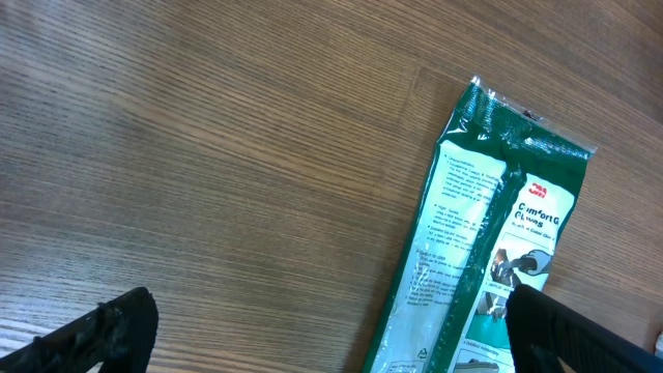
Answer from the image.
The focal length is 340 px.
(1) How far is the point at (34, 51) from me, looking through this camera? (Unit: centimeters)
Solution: 17.0 cm
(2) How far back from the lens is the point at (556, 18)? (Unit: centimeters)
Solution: 25.7 cm
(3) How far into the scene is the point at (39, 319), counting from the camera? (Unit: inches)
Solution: 7.2 in
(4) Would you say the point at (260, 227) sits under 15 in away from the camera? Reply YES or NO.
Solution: YES
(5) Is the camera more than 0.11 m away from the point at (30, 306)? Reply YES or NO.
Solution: YES
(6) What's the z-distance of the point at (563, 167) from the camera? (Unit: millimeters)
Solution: 255 mm
